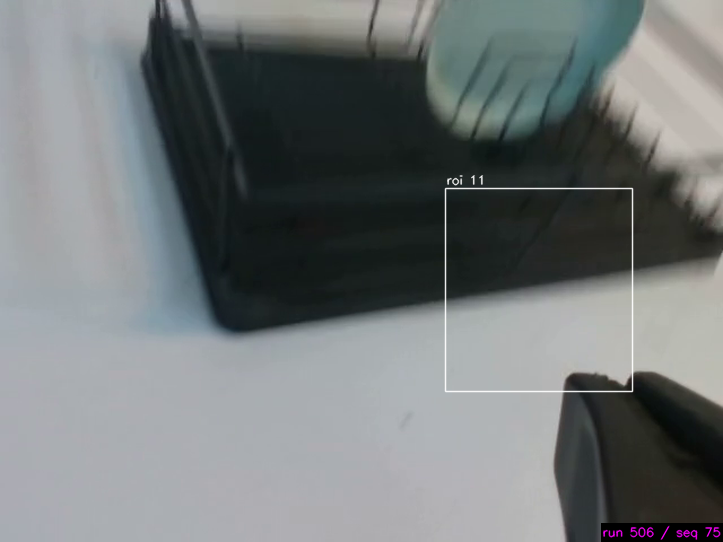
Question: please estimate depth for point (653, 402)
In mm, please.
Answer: Approx. 102 millimeters.

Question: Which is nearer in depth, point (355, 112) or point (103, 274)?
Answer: Point (103, 274).

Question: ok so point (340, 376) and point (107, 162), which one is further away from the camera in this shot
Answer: Point (107, 162).

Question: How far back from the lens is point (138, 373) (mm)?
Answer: Approx. 398 millimeters.

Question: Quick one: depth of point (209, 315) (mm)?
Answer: Approx. 433 millimeters.

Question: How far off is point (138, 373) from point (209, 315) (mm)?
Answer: Approx. 57 millimeters.

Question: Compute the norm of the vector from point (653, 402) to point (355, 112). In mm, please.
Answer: Approx. 506 millimeters.

